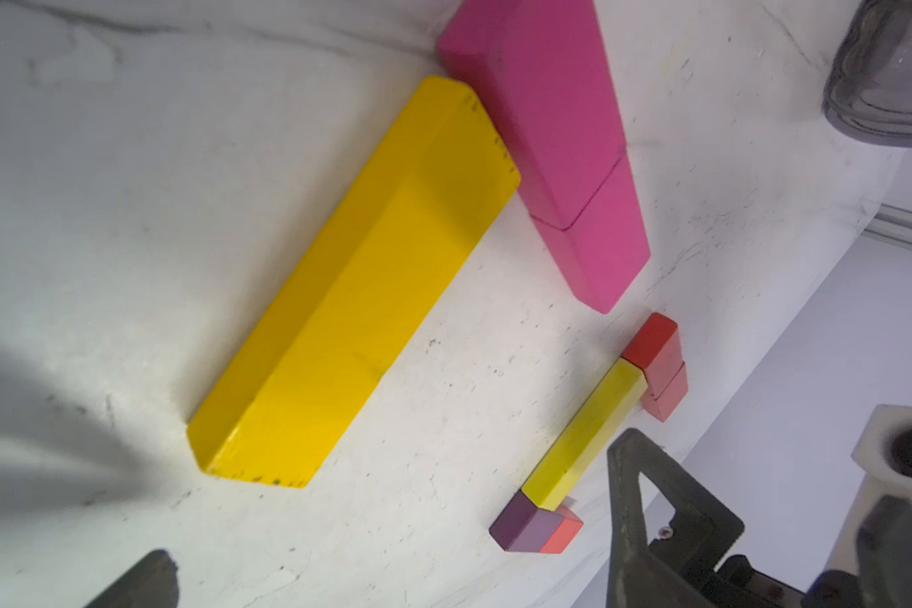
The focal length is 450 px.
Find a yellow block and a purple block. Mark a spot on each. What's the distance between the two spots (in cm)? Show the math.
Yellow block: pixel (433, 188), depth ≈ 9.1 cm
Purple block: pixel (526, 526), depth ≈ 24.1 cm
Gap in the image plane ≈ 14.2 cm
Depth gap = 24.1 - 9.1 = 15.0 cm
Distance = √(gap in the image plane² + depth gap²) = √(14.2² + 15.0²) = 20.7 cm
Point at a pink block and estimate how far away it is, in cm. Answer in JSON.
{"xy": [521, 42], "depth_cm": 8.5}
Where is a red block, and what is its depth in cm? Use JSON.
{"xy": [653, 350], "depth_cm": 23.6}
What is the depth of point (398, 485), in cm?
16.5
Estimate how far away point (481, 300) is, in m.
0.141
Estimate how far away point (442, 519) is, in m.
0.203
